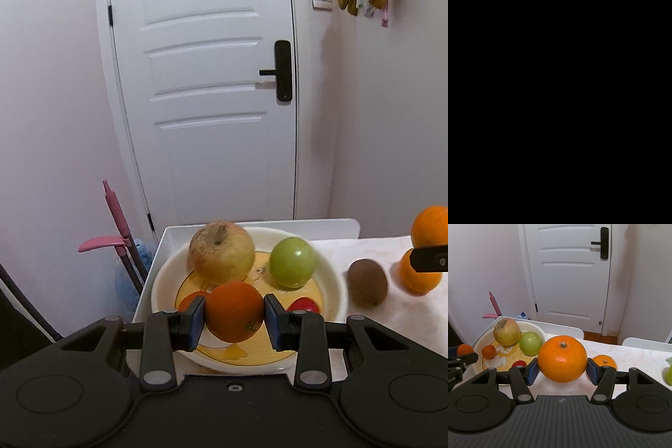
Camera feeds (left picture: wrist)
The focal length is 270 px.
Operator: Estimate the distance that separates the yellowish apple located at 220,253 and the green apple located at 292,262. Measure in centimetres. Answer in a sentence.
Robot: That's roughly 7.7 centimetres.
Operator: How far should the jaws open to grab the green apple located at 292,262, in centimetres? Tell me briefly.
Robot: Just about 5.3 centimetres.
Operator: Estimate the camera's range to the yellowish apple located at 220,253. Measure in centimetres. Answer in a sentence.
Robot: The depth is 27.1 centimetres.
